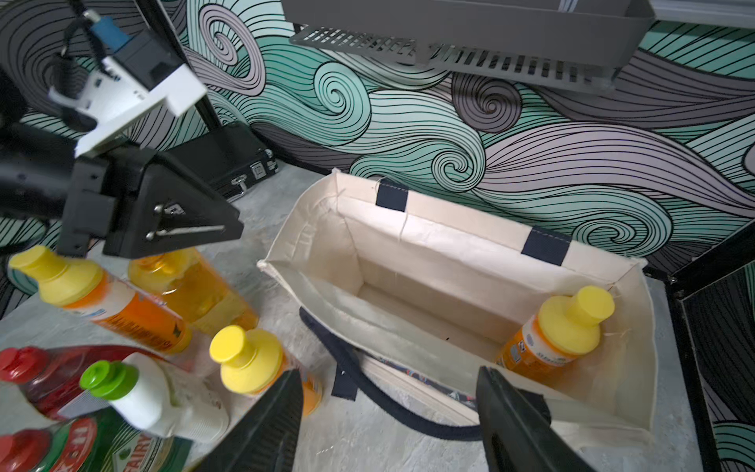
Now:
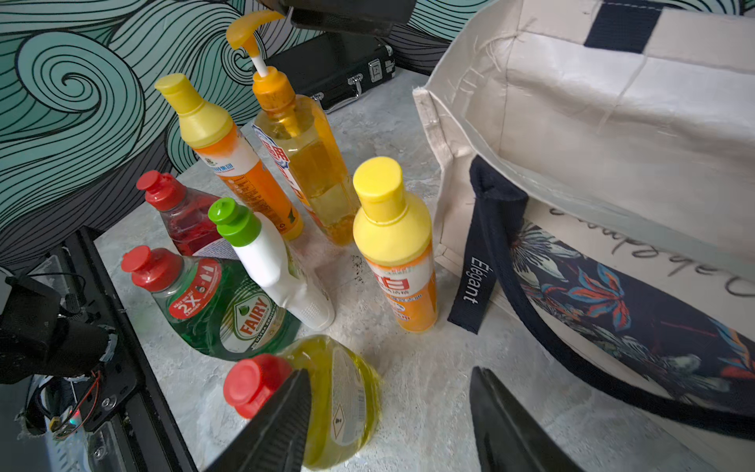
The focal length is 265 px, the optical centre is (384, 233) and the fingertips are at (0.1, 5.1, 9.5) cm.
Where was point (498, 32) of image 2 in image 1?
[325, 194]
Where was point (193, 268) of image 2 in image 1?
[63, 436]
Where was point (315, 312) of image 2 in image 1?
[206, 426]
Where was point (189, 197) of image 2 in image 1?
[53, 359]
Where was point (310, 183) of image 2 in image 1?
[192, 309]
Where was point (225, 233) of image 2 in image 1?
[99, 394]
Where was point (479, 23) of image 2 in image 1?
[310, 193]
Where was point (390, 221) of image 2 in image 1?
[244, 366]
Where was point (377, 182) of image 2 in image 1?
[225, 349]
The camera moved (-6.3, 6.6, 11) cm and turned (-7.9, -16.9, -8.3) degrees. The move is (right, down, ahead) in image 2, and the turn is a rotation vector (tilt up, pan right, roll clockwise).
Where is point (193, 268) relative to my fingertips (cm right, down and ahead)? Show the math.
Same point in image 1: (63, 436)
Lens distortion: small, but non-square pixels can throw off triangulation
Estimated depth ~ 22.0 cm
Right of the camera ~ -15.9 cm
Down from the camera ~ 2.7 cm
Offset = (right, down, depth) - fingertips = (-15.9, 2.7, 22.0) - (0.1, 5.1, 9.5) = (-16.0, -2.4, 12.5) cm
Between the fingers? no
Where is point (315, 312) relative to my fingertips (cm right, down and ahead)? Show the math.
Same point in image 1: (206, 426)
Lens distortion: small, but non-square pixels can throw off triangulation
Estimated depth ~ 31.7 cm
Right of the camera ~ -8.2 cm
Down from the camera ~ 8.7 cm
Offset = (right, down, depth) - fingertips = (-8.2, 8.7, 31.7) - (0.1, 5.1, 9.5) = (-8.3, 3.6, 22.2) cm
Between the fingers? no
